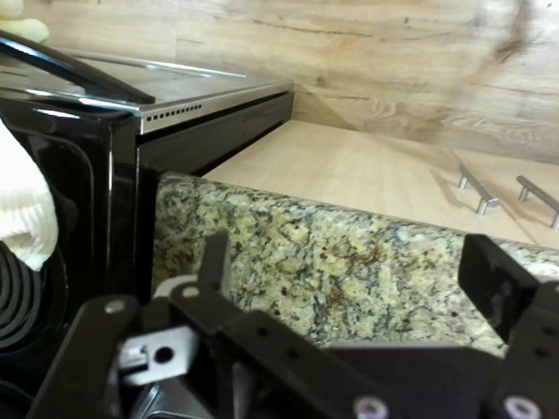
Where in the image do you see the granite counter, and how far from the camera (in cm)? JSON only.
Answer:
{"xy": [311, 267], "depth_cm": 41.9}

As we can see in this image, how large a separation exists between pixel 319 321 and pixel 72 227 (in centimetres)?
25.4

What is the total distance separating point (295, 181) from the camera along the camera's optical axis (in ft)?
1.929

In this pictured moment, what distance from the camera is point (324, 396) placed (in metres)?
0.072

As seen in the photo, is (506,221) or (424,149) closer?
(506,221)

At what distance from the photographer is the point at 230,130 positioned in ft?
2.129

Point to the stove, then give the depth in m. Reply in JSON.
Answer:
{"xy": [89, 174], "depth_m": 0.363}

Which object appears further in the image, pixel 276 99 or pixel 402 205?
pixel 276 99

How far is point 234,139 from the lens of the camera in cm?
67.6

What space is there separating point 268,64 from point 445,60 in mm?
443

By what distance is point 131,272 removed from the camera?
426mm

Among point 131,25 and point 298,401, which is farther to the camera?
point 131,25

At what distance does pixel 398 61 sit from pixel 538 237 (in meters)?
0.676

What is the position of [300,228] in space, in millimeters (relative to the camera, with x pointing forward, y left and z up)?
(408, -20, -18)

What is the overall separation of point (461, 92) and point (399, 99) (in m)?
0.146

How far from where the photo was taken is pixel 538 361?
0.279 feet

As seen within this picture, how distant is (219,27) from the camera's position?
3.750 feet

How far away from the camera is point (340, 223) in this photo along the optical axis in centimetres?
40.1

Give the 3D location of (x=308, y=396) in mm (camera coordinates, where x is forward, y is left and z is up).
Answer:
(73, -5, -32)
